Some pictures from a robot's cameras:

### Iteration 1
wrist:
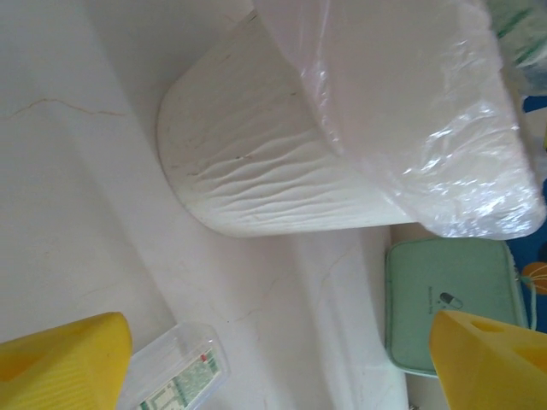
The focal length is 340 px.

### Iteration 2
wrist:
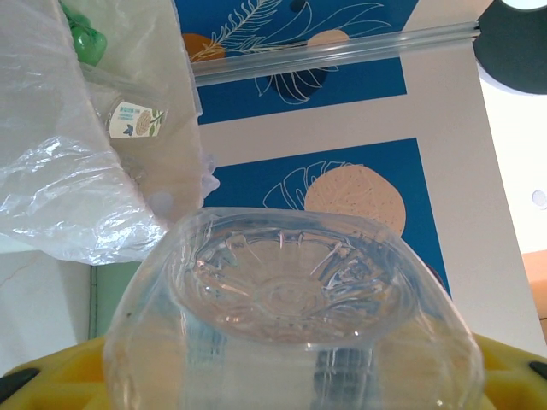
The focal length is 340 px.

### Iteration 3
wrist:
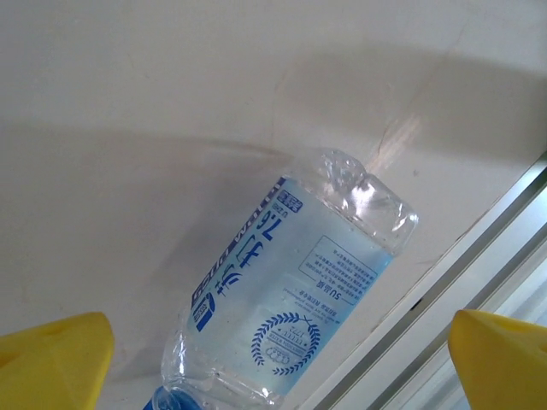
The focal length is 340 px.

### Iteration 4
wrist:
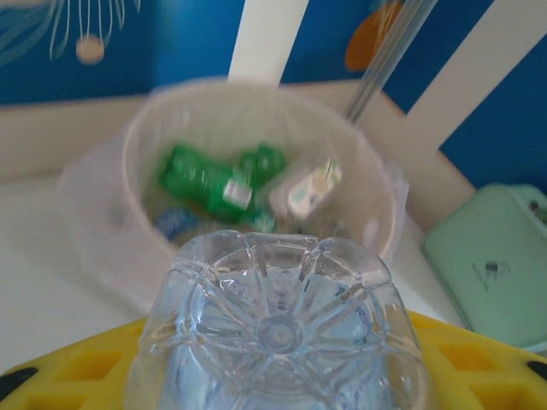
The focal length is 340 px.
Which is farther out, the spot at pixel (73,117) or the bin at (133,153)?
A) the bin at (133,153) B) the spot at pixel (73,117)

B) the spot at pixel (73,117)

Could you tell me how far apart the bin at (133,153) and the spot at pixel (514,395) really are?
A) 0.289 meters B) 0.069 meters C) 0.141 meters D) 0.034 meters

A) 0.289 meters

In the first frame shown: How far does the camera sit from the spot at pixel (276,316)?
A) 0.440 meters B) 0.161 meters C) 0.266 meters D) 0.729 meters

A) 0.440 meters

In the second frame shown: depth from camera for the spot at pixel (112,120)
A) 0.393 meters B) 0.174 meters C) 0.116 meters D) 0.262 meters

D) 0.262 meters

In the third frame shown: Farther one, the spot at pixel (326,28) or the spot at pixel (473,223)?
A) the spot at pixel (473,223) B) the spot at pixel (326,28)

A) the spot at pixel (473,223)

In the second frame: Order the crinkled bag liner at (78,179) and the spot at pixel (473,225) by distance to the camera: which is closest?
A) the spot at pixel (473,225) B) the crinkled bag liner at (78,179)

B) the crinkled bag liner at (78,179)

